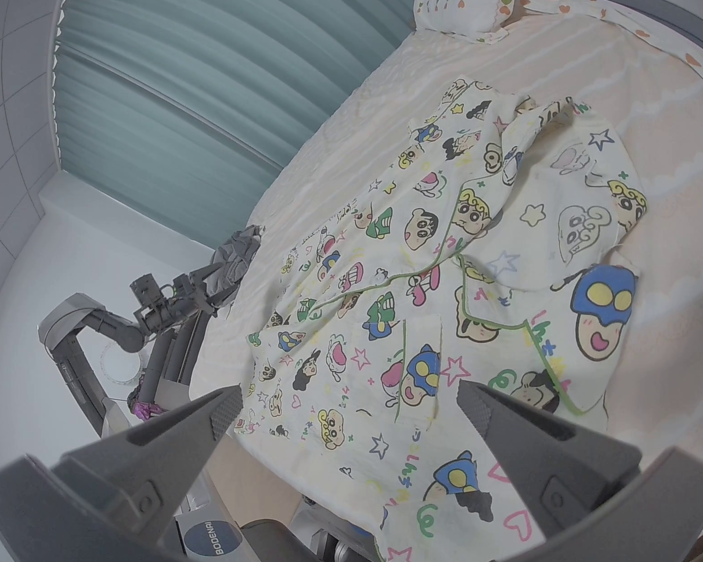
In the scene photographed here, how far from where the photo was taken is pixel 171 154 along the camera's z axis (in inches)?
58.69

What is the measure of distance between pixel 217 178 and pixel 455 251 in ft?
7.09

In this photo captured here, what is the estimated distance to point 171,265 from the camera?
2257 mm

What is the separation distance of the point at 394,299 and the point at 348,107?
955 millimetres

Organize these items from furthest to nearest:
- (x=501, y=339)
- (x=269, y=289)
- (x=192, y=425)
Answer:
(x=269, y=289) → (x=501, y=339) → (x=192, y=425)

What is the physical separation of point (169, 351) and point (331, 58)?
304.8cm

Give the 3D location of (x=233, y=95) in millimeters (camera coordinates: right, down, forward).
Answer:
(-772, -1224, 1167)

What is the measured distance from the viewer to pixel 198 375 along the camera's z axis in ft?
3.11

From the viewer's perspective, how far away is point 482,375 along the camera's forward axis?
145 mm

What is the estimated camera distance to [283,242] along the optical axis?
0.66 meters

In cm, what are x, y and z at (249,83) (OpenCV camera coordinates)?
(-64.2, -125.4, 110.9)

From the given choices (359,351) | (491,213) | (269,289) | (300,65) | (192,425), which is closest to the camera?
(192,425)

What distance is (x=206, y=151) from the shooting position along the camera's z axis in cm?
151.1

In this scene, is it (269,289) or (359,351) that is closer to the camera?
(359,351)

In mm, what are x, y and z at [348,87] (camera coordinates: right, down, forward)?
(-10, -1179, 1163)

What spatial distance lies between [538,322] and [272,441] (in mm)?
384

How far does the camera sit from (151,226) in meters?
2.14

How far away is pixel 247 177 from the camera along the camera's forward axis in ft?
5.69

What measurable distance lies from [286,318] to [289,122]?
1.51 meters

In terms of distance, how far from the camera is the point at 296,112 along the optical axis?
130.3 centimetres

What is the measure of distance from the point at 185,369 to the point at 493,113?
3.06m

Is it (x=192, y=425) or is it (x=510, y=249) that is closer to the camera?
(x=192, y=425)

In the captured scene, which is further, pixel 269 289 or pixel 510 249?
pixel 269 289
